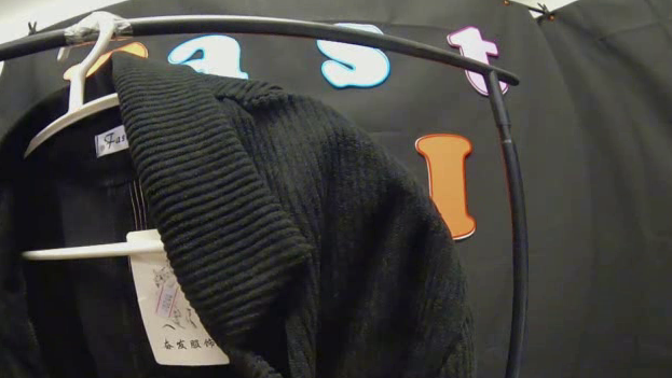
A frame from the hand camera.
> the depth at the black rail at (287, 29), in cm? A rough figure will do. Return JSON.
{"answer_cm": 25}
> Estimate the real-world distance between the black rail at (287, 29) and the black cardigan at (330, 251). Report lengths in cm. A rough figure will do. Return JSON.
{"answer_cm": 22}
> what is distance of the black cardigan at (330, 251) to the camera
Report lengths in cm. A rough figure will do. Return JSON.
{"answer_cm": 13}
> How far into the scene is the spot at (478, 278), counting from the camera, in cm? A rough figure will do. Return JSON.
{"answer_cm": 88}
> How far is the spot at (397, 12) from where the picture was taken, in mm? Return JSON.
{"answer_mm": 985}
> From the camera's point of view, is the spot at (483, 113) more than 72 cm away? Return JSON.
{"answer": true}
